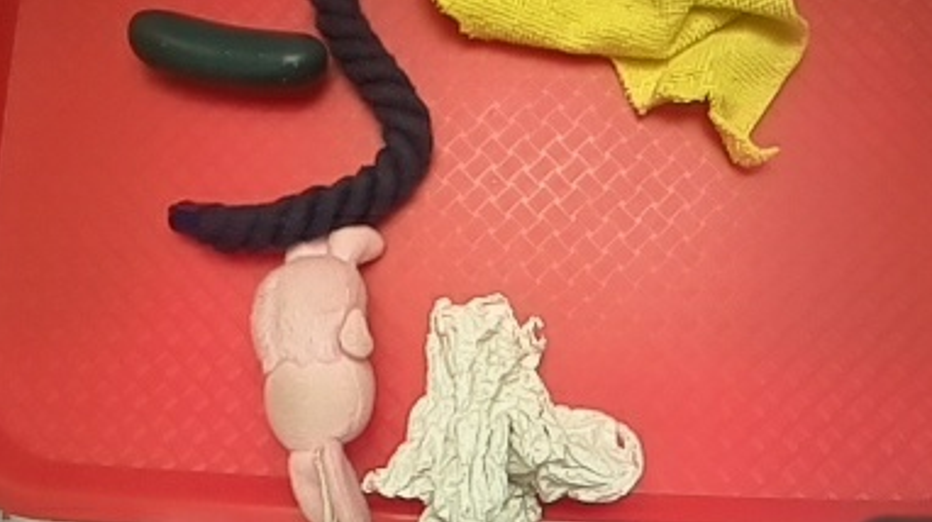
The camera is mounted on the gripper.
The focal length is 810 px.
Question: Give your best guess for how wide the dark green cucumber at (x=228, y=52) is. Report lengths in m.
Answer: roughly 0.022 meters

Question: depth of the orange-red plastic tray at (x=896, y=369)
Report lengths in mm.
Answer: roughly 285 millimeters

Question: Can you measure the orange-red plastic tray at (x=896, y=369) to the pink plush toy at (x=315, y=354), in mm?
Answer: roughly 203 millimeters

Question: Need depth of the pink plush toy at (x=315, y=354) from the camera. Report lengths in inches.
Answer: roughly 10.1 inches

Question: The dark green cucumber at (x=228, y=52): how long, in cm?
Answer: roughly 7.3 centimeters

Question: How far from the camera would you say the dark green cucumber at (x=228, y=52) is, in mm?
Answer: roughly 280 millimeters

